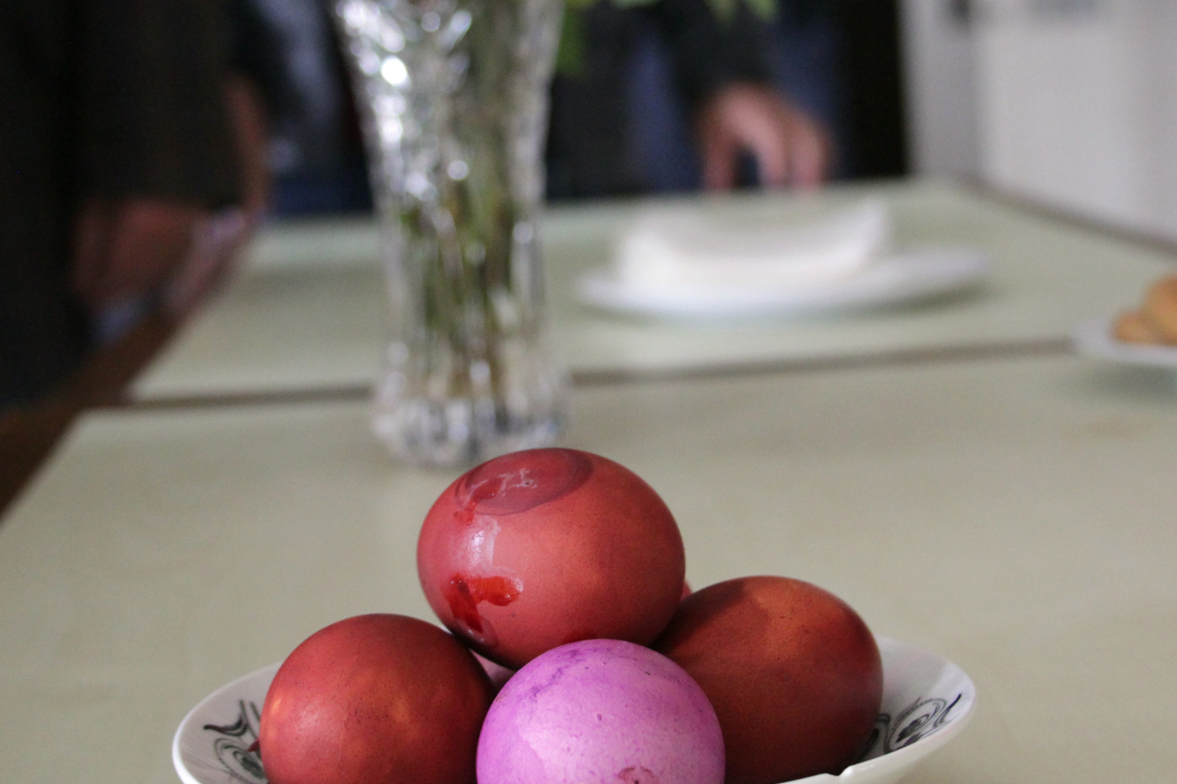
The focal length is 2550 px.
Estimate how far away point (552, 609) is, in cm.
75.5
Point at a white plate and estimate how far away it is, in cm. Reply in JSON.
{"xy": [793, 297], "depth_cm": 159.5}
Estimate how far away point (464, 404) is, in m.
1.197
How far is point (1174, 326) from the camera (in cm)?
123.0
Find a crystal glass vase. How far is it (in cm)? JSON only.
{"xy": [452, 200], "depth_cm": 119.6}
